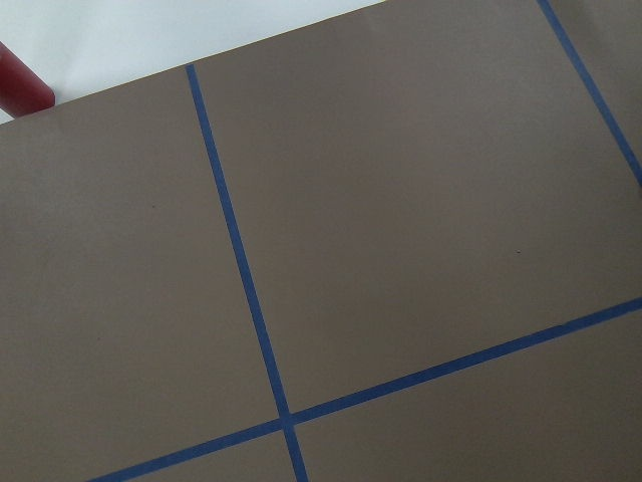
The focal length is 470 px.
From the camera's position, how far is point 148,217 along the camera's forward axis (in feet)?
1.600

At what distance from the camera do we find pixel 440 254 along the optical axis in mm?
455

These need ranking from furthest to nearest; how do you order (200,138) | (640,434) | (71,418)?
(200,138) → (71,418) → (640,434)

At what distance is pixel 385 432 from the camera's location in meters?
0.417

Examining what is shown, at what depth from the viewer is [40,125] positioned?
1.727ft

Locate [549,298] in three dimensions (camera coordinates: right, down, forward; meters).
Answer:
(0.213, 0.051, 0.437)

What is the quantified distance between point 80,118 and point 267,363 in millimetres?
345

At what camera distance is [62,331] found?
1.518 ft

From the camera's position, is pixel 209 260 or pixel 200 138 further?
pixel 200 138

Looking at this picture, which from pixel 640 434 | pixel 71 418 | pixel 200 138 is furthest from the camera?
pixel 200 138

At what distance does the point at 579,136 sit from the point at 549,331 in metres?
0.204

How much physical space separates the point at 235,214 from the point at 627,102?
423 mm

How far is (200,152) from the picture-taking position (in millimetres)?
503

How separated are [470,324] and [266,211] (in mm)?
229

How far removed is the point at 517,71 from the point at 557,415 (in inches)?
13.69

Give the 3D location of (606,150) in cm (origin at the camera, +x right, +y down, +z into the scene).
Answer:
(28.8, -9.5, 47.1)

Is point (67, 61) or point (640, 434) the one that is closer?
point (640, 434)

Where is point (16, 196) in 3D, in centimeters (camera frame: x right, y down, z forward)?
(-33.1, -5.2, 50.5)

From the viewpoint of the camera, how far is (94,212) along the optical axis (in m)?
0.494

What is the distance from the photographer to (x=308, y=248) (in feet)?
1.531

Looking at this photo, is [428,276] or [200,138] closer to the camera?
[428,276]

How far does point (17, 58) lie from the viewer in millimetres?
547

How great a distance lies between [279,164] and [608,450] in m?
0.403
